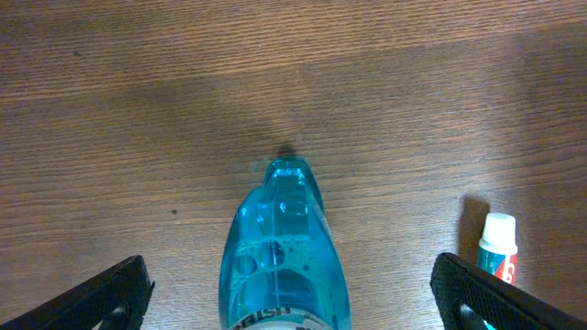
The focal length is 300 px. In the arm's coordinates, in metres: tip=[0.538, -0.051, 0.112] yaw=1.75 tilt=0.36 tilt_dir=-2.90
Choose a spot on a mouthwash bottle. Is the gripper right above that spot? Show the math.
Mouthwash bottle: at (282, 292)
Spot straight below the gripper: (291, 270)
Offset right in the picture ~ -0.001 m
Offset up in the picture ~ 0.004 m
Picture right, in the arm's axes = (cos(yaw), sin(yaw)) = (cos(1.75), sin(1.75)) = (-0.178, 0.984)
Picture up, in the arm's axes = (-sin(yaw), cos(yaw)) = (-0.984, -0.178)
Move = offset right * picture right + offset up * picture up = -0.001 * (-0.178, 0.984) + 0.004 * (-0.984, -0.178) = (-0.004, -0.002) m
New position = tip + move = (0.538, -0.051) + (-0.004, -0.002) = (0.534, -0.053) m
Distance to move = sqrt((-0.004)**2 + (-0.002)**2) = 0.004 m
Lined up (within 0.02 m)? 0.004 < 0.02, so yes
